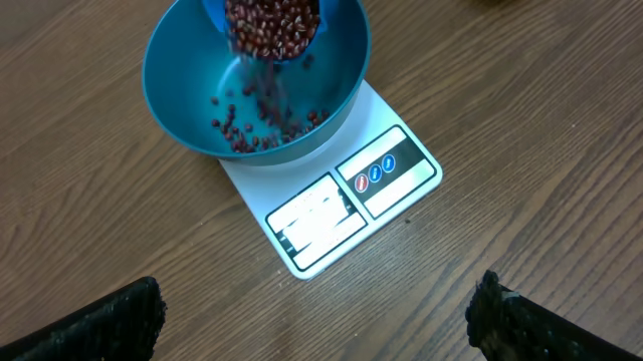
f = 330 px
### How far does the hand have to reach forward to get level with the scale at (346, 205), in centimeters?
16.5

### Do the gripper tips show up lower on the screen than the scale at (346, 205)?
yes

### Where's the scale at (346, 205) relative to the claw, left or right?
right

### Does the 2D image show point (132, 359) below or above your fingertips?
below

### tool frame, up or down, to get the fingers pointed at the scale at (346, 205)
down

